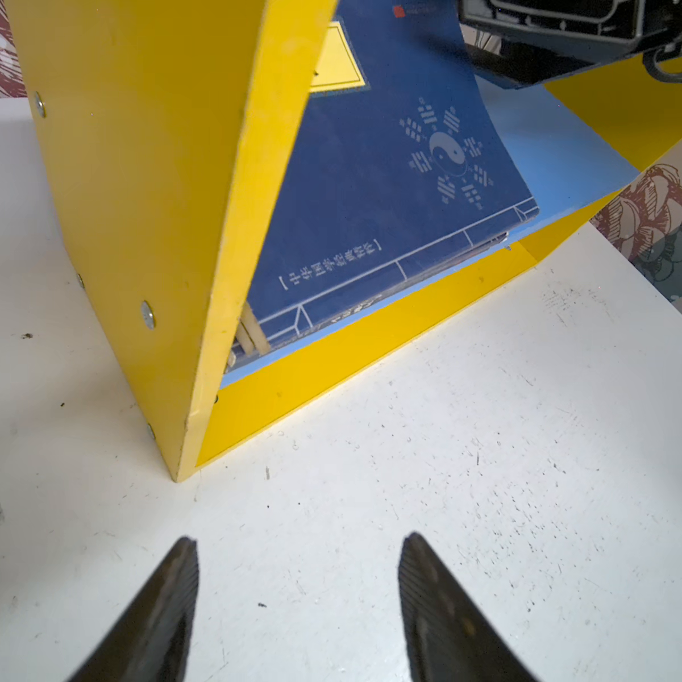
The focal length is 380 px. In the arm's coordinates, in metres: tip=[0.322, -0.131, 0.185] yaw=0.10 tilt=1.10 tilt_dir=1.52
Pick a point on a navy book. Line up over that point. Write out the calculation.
Navy book: pixel (404, 190)
Going straight down, the gripper lands at: (213, 596)
Gap right in the image ≈ 0.049 m
Gap up in the image ≈ 0.137 m
Image right, in the arm's axes = (cos(yaw), sin(yaw)) = (cos(0.10), sin(0.10)) = (0.995, 0.100)
Image up, in the arm's axes = (-sin(yaw), cos(yaw)) = (-0.100, 0.995)
Move = gap right * image right + gap up * image up = 0.049 * (0.995, 0.100) + 0.137 * (-0.100, 0.995) = (0.035, 0.141) m
New position = tip + move = (0.322, -0.131) + (0.035, 0.141) = (0.357, 0.010) m
Distance to move = sqrt(0.035^2 + 0.141^2) = 0.145 m
Lined up already (within 0.02 m)? 0.145 >= 0.02, so no
